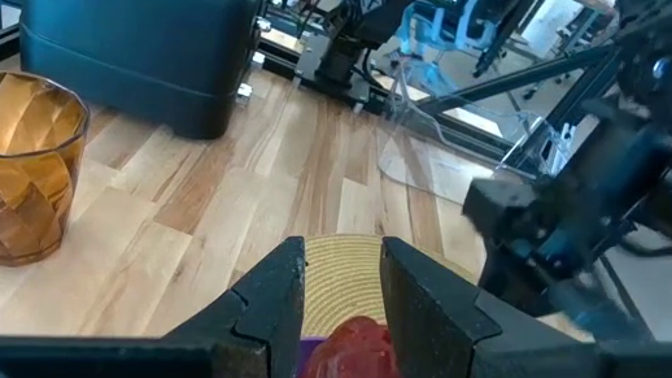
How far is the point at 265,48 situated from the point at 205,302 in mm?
497

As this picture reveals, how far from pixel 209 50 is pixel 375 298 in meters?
0.293

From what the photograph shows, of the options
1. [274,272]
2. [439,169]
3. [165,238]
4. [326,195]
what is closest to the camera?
[274,272]

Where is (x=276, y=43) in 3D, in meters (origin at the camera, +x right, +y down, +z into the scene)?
(-0.105, -0.257, 0.733)

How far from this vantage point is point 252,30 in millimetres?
438

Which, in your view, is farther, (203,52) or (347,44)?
(347,44)

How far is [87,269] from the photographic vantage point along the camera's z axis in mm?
314

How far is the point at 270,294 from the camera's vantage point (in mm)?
73

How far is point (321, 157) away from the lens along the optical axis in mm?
555

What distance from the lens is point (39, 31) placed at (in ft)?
1.292

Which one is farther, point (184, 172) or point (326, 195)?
point (326, 195)

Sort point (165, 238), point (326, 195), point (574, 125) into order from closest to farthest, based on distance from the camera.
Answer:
point (165, 238) → point (326, 195) → point (574, 125)

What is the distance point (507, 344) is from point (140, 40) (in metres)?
0.438

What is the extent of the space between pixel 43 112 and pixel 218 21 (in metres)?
0.179

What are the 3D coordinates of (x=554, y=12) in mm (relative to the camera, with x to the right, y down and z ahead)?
(1936, -1569, 3810)

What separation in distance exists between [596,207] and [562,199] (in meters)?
0.024

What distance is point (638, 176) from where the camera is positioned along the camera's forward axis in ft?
1.015

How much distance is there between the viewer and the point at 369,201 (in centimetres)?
52.3

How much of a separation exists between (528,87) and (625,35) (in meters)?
0.381

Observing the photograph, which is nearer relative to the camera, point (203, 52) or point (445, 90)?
point (203, 52)

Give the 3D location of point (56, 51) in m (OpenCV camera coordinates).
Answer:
(-0.284, -0.140, 0.404)

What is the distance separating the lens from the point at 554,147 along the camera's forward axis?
66.5cm

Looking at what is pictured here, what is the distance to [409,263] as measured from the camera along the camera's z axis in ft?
0.292
